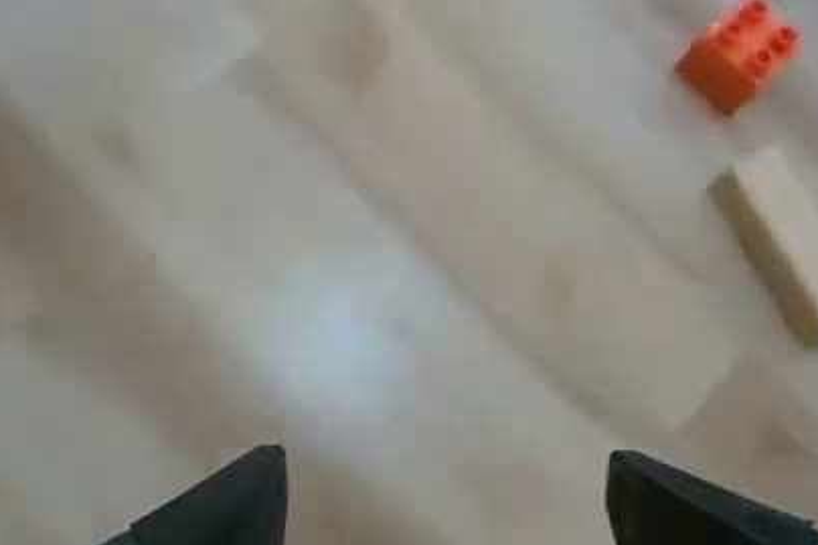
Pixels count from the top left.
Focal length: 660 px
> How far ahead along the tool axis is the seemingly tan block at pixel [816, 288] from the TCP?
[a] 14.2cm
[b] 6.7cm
[a] 14.2cm
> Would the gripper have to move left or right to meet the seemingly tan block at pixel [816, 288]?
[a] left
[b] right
[b] right
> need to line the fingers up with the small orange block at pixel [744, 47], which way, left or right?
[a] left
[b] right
[b] right
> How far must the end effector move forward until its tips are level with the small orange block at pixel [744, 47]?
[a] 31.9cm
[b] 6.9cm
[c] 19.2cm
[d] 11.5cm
[c] 19.2cm
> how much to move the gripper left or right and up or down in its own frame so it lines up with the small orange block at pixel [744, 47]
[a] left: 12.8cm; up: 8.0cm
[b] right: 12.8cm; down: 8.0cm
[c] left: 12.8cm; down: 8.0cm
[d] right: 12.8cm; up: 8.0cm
[d] right: 12.8cm; up: 8.0cm
